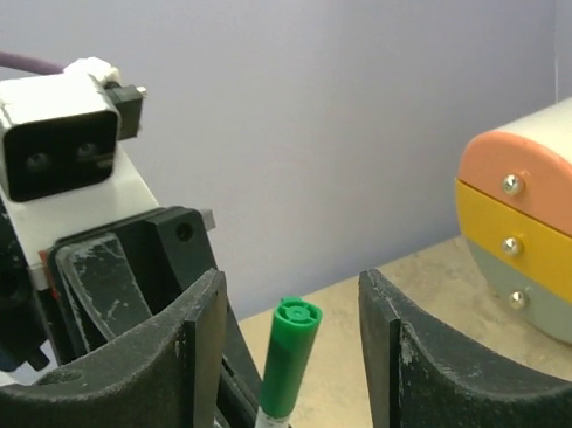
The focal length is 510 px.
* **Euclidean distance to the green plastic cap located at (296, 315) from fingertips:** 2.3 cm.
